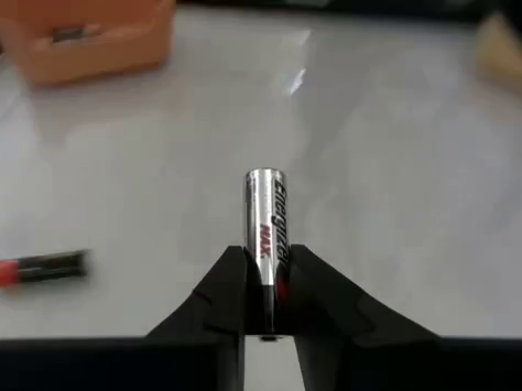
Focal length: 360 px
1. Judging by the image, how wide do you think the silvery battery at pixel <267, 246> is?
12mm.
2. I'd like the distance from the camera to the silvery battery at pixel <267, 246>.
97mm.
